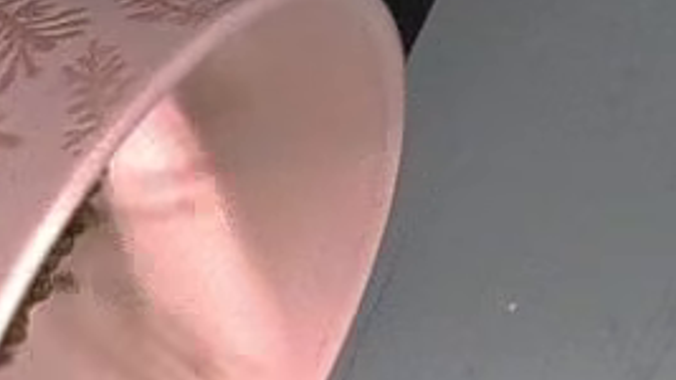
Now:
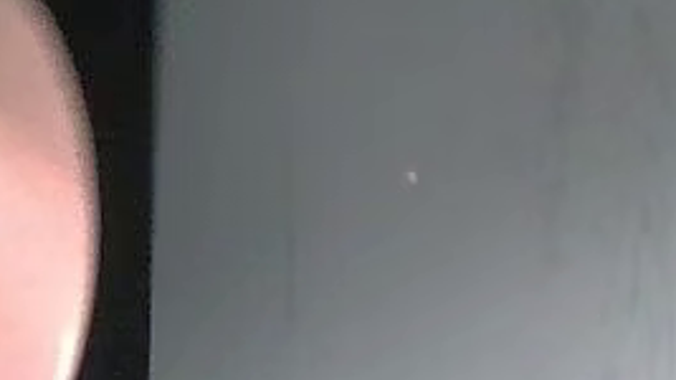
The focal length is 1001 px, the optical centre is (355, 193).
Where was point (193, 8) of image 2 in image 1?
hidden
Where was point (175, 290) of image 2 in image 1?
hidden
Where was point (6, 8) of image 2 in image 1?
[382, 127]
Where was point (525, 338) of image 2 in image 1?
out of view
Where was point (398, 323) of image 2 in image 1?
out of view
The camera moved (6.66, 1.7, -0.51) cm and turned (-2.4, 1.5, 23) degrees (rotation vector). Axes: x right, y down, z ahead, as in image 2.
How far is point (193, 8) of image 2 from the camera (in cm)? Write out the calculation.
Same point in image 1: hidden, so can't triangulate
Depth ~ 75.4 cm
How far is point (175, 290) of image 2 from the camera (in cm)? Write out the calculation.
Same point in image 1: hidden, so can't triangulate
Depth ~ 75.4 cm
